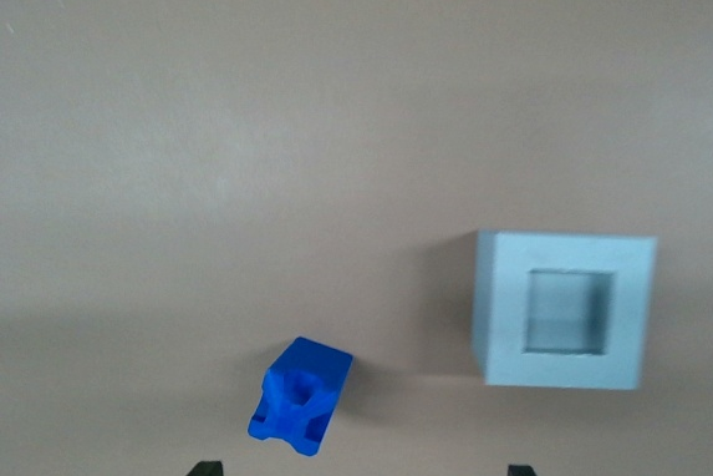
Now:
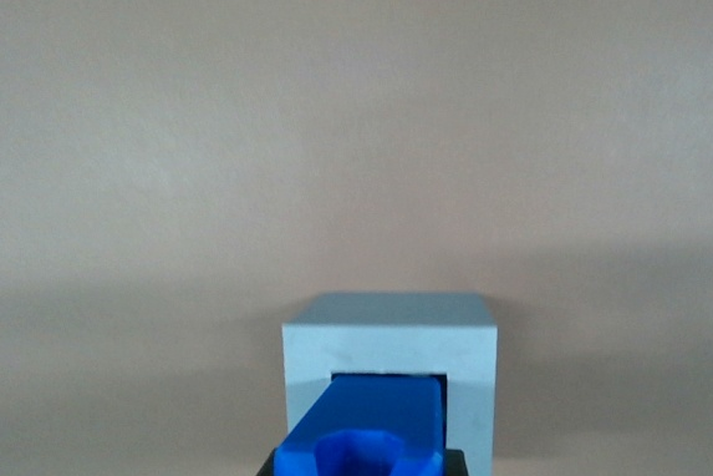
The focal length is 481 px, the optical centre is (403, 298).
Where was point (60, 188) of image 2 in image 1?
[272, 139]
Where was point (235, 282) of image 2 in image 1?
[409, 220]
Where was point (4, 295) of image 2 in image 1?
[213, 226]
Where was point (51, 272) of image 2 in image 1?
[256, 207]
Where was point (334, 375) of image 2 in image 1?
[529, 274]
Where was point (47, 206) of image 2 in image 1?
[260, 153]
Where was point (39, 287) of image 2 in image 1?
[244, 219]
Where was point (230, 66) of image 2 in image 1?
[422, 48]
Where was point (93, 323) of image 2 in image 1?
[286, 251]
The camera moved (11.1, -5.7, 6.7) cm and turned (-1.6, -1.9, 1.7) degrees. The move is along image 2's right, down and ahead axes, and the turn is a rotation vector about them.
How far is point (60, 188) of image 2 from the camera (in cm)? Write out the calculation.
Same point in image 1: (272, 139)
Lens distortion: small
Corrected for the turn = (272, 139) rotated by (1.6, 1.9, -1.7) degrees = (283, 129)
Disparity in x = 283 - 60 = 223 px
Pixels from centre = 283 - 403 = -120 px
Depth = (focal length * move right - pixels from centre * move ahead) / disparity = (481 * 11.1 - (-120) * 6.7) / 223 = (5339.1 - (-804)) / 223 = 6143.1 / 223 = 27.5 cm
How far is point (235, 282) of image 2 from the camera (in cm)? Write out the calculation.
Same point in image 1: (409, 220)
Lens distortion: small
Corrected for the turn = (409, 220) rotated by (1.6, 1.9, -1.7) degrees = (423, 206)
Disparity in x = 423 - 235 = 188 px
Pixels from centre = 423 - 403 = 20 px
Depth = (focal length * move right - pixels from centre * move ahead) / disparity = (481 * 11.1 - 20 * 6.7) / 188 = (5339.1 - 134) / 188 = 5205.1 / 188 = 27.7 cm
